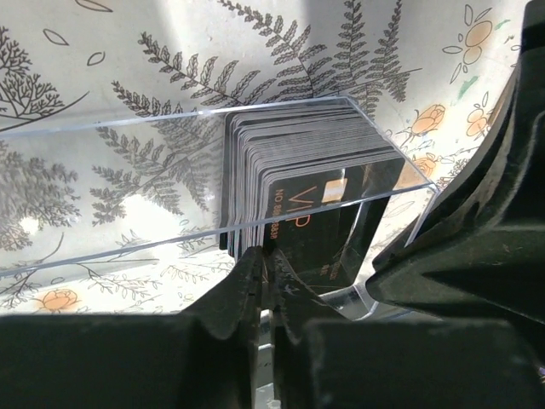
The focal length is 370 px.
[request] Distance between point (393, 290) and point (415, 174) please
I need it in cm.
[reply] 5.3 centimeters
[request] Estimate the camera's range to point (540, 175). I need it in cm.
[reply] 8.1 centimeters
[request] Judge whether point (44, 263) lies more than 30 centimeters away from the camera.
[reply] no
[request] From the camera's viewpoint, is point (415, 174) closer in than point (107, 274)?
[reply] yes
